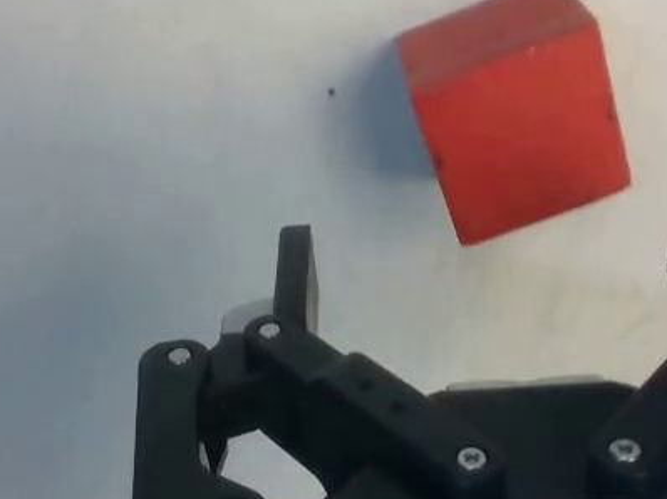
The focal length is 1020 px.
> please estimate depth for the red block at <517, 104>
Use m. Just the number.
0.268
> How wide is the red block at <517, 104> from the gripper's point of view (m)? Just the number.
0.050
